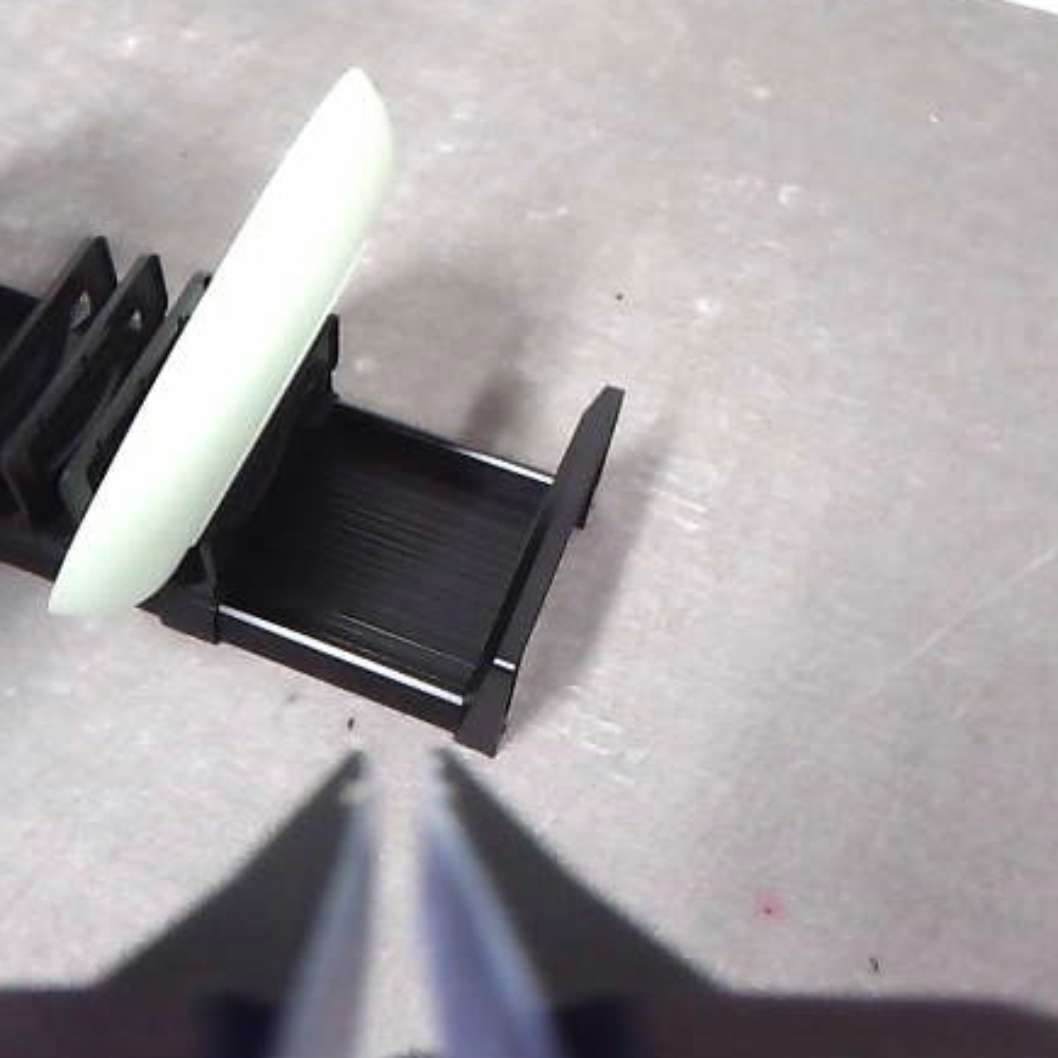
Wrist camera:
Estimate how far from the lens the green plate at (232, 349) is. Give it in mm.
270 millimeters
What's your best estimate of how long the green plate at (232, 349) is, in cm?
16.8 centimeters
